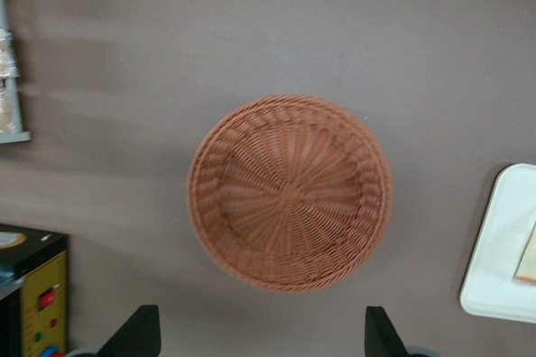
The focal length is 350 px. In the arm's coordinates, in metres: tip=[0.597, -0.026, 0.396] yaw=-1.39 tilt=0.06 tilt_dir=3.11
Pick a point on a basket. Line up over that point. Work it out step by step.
Basket: at (289, 194)
Where the gripper would land: (284, 177)
Offset right in the image ≈ 0.006 m
Offset up in the image ≈ -0.028 m
Image right, in the arm's axes = (cos(yaw), sin(yaw)) = (cos(-1.39), sin(-1.39)) = (0.180, -0.984)
Image up, in the arm's axes = (-sin(yaw), cos(yaw)) = (0.984, 0.180)
Move = offset right × image right + offset up × image up = 0.006 × (0.180, -0.984) + (-0.028) × (0.984, 0.180) = (-0.026, -0.011) m
Goal = tip + move = (0.597, -0.026) + (-0.026, -0.011) = (0.571, -0.037) m
Length of the move = √((-0.026)² + (-0.011)²) = 0.028 m
Lined up already (within 0.02 m)? 0.028 ≥ 0.02, so no
